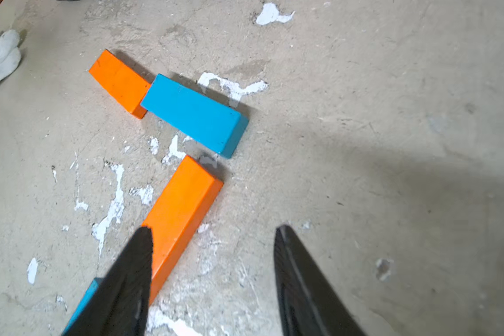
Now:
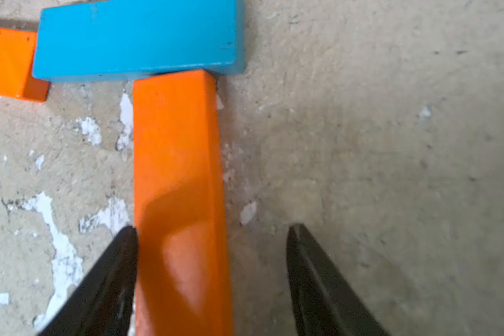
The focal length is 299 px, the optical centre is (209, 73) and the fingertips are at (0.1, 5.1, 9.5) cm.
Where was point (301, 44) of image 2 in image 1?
[266, 155]
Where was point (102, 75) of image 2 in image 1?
[168, 122]
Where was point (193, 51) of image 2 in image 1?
[207, 136]
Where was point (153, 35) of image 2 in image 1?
[196, 116]
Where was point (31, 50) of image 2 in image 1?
[144, 93]
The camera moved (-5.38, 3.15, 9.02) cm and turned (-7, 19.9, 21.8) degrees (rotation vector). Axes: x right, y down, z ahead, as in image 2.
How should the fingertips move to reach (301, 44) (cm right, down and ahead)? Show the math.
Match in image 1: (266, 155)
Lens distortion: small
With the camera's turn undone = (266, 155) rotated by (7, -19.9, -21.8) degrees = (182, 110)
Shift in x = 182 - 301 = -119 px
Pixels from centre = 182 - 209 = -27 px
Depth = (focal length × move right - pixels from centre × move ahead) / shift = (299 × (-5.38) - (-27) × 9.02) / (-119) = (-1608.62 - (-243.54)) / (-119) = -1365.08 / (-119) = 11.5 cm
Right of the camera = (x - centre x) × depth / focal length = (301 - 209) × 11.5 / 299 = 3.5 cm
Down from the camera = (y - centre y) × depth / focal length = (44 - 73) × 11.5 / 299 = -1.1 cm
Offset = (right, down, depth) - fingertips = (3.5, -1.1, 11.5) - (0.1, 5.1, 9.5) = (3.4, -6.2, 2.0) cm
If I closed now, would that point be between the fingertips? no
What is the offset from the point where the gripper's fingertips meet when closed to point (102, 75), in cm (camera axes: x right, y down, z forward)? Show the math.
Match in image 1: (168, 122)
Lens distortion: small, but non-square pixels can throw off triangulation
Depth by eye ≈ 12.0 cm
Right of the camera = (x - centre x) × depth / focal length = (102 - 209) × 12.0 / 299 = -4.3 cm
Down from the camera = (y - centre y) × depth / focal length = (75 - 73) × 12.0 / 299 = 0.1 cm
Offset = (right, down, depth) - fingertips = (-4.3, 0.1, 12.0) - (0.1, 5.1, 9.5) = (-4.4, -5.0, 2.5) cm
If I closed now, would that point be between the fingertips? no
